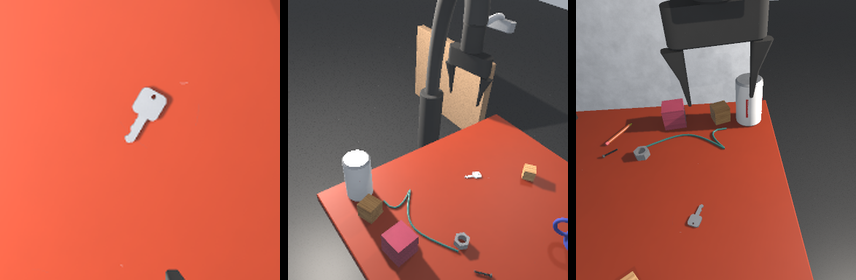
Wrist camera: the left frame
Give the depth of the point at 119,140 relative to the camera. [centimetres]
Approx. 39.5 centimetres.

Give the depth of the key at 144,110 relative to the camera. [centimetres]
Approx. 38.8 centimetres.

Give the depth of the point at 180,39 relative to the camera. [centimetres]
Approx. 38.2 centimetres.

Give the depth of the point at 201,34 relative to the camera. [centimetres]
Approx. 38.4 centimetres.

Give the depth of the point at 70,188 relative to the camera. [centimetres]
Approx. 39.9 centimetres.

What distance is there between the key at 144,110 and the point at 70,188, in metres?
Approx. 0.091 metres.

